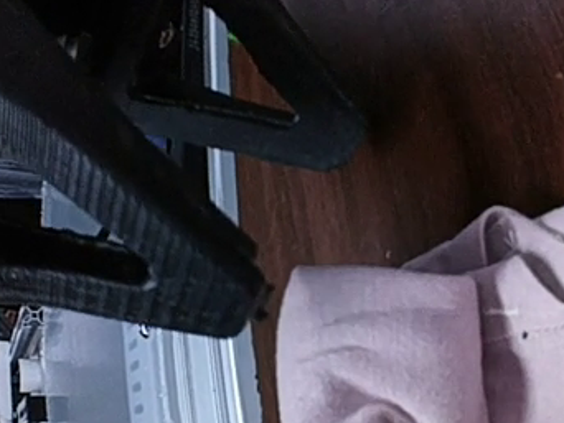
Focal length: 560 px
[request] Is it point (x=20, y=367) or point (x=484, y=32) that's farther from the camera?
[reply] point (x=20, y=367)
[request] Estimate the camera's range to point (x=482, y=413). Answer in meters.
[reply] 0.09 meters
[request] is point (x=545, y=153) more distant from the lens than point (x=218, y=116)
[reply] no
[request] Which is farther away in this picture, point (x=79, y=412) or point (x=291, y=333)?
[reply] point (x=79, y=412)
[request] Based on this photo, what's the distance between point (x=484, y=32) and point (x=291, y=333)? Answer in meters.
[reply] 0.07 meters
